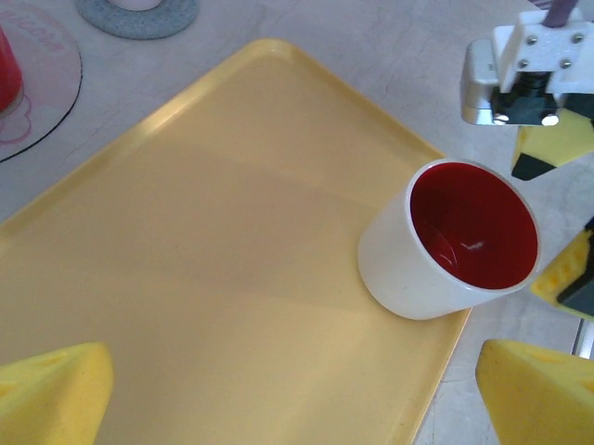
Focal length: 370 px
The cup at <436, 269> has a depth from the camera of 7.3 inches.
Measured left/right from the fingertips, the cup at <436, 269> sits 2.9 inches right.
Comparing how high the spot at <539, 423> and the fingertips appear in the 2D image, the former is lower.
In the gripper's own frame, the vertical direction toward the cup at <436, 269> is down.
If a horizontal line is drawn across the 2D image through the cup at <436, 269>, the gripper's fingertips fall below it.
